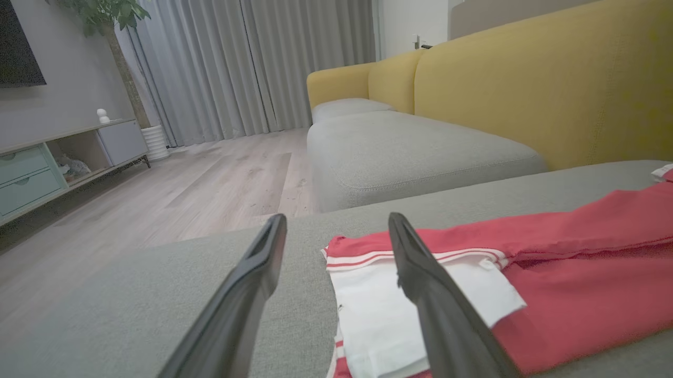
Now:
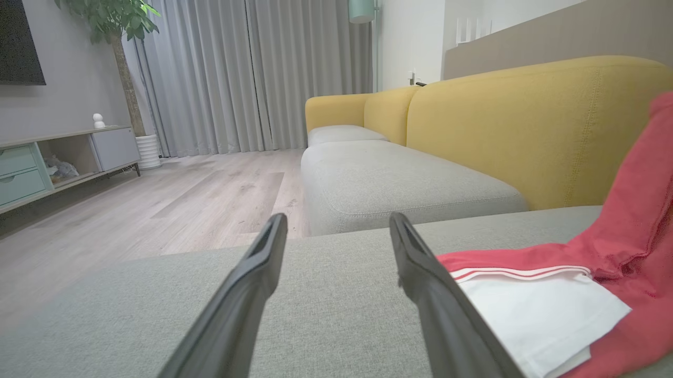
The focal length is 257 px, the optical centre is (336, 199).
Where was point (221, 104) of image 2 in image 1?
[222, 88]
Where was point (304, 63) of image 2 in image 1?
[302, 36]
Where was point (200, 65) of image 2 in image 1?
[196, 49]
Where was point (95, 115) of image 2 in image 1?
[99, 111]
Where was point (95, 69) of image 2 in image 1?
[92, 63]
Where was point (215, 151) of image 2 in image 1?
[221, 137]
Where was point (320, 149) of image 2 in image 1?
[325, 125]
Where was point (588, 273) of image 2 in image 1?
moved
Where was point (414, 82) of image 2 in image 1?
[419, 45]
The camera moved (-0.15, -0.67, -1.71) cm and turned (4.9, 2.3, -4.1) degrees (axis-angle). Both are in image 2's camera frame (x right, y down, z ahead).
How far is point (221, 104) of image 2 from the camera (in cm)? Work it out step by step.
In image 1: (222, 88)
Lens distortion: small
With the camera's turn undone = (222, 88) rotated by (-4.9, -2.3, 4.1) degrees = (221, 103)
Shift in y = 103 - 104 = -1 px, too small to triangulate
Depth by eye ~ 338.4 cm
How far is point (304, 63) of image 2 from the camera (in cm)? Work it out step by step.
In image 1: (302, 36)
Lens distortion: small
With the camera's turn undone = (302, 36) rotated by (-4.9, -2.3, 4.1) degrees = (304, 62)
Shift in y = 62 - 63 = -1 px, too small to triangulate
Depth by eye ~ 332.5 cm
